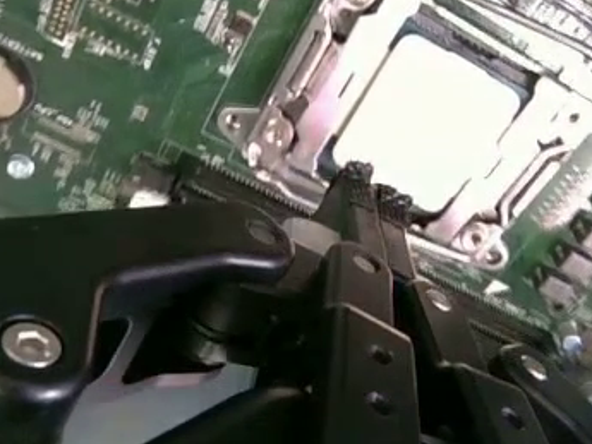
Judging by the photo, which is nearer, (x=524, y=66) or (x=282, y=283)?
(x=282, y=283)

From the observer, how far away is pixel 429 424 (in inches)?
3.88

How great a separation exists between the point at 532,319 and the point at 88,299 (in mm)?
187

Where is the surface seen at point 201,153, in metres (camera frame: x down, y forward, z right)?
(-0.021, 0.209, -0.029)

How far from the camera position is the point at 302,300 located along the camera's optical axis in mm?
111

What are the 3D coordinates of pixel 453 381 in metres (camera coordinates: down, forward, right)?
(0.023, 0.097, 0.023)

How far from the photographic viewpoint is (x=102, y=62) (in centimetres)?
19.7

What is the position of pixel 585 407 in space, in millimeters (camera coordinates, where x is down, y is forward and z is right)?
(31, 110, 48)

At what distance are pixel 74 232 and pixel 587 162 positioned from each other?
0.162m

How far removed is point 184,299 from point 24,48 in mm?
125

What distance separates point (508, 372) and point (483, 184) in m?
0.098

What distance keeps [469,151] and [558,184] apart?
0.033 meters

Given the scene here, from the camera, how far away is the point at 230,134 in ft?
0.670

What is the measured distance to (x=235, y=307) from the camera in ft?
0.349

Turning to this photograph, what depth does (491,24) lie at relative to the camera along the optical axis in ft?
0.597

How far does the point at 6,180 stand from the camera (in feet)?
0.714

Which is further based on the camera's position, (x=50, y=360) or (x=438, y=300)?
(x=438, y=300)

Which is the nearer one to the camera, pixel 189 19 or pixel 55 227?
pixel 55 227

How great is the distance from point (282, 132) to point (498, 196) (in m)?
0.067

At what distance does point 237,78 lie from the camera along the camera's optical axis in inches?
7.73

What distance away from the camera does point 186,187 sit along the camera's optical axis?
20.9 cm

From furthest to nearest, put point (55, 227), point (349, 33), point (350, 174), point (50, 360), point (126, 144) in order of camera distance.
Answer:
1. point (126, 144)
2. point (349, 33)
3. point (350, 174)
4. point (55, 227)
5. point (50, 360)

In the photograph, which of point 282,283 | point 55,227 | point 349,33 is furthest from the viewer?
point 349,33
